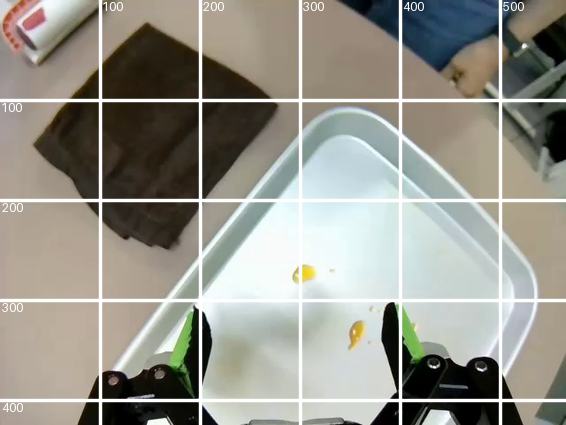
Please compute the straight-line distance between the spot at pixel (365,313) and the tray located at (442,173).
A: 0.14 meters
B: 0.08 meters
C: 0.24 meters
A
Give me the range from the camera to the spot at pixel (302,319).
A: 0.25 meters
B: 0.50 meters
A
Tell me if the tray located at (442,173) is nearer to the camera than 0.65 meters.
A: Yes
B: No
A
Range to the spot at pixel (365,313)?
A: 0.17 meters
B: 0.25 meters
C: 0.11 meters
B
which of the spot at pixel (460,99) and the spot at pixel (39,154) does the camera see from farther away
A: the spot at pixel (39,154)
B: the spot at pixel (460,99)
B
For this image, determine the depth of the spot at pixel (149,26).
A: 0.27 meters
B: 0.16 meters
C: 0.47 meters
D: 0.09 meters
A
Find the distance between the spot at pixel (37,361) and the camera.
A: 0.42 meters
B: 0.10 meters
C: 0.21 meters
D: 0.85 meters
C
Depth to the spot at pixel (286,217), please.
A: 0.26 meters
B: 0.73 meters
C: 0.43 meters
A
